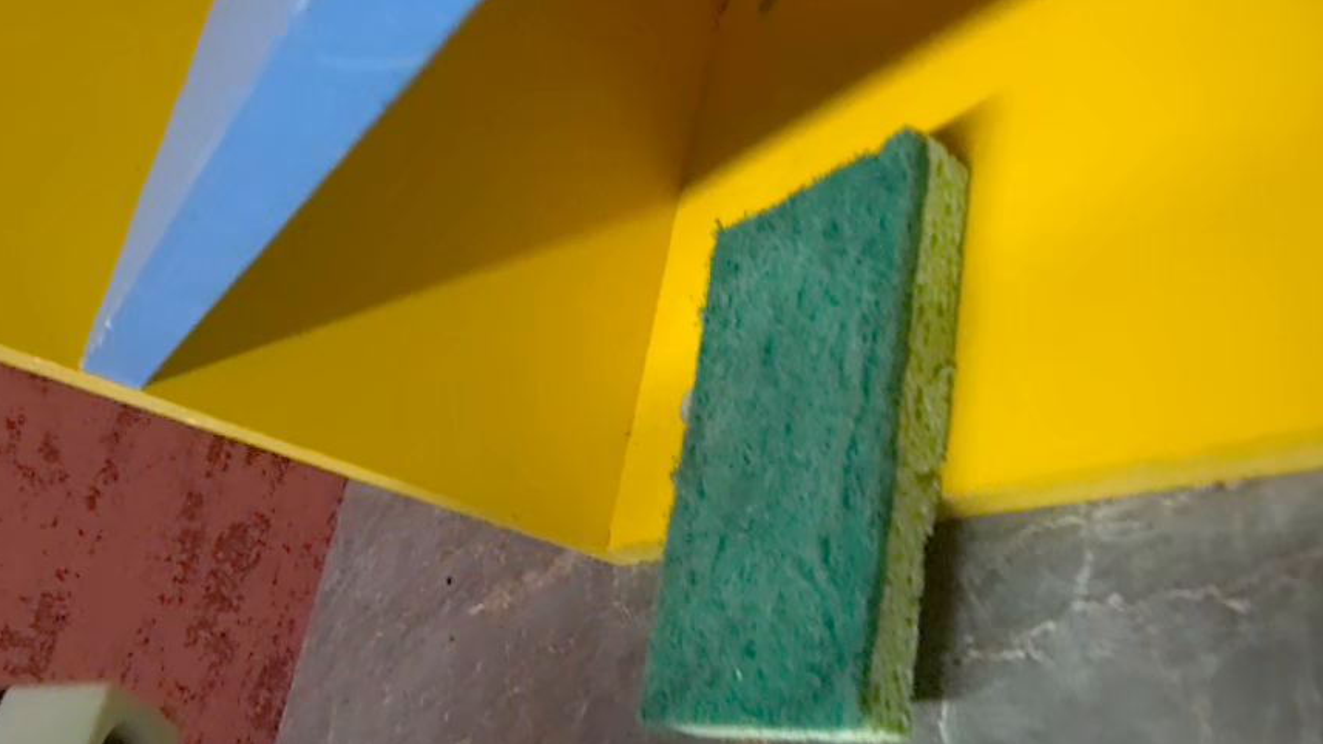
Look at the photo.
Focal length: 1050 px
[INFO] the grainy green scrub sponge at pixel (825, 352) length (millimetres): 114
